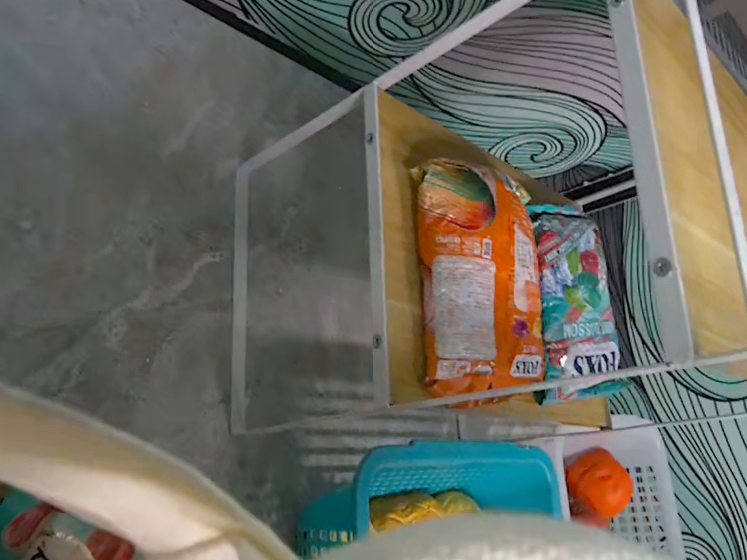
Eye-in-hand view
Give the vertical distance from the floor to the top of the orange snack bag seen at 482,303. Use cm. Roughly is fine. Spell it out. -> Twenty centimetres
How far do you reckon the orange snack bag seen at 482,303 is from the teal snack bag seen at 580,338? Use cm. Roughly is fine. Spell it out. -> Thirteen centimetres
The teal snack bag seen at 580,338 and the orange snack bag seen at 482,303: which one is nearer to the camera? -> The orange snack bag
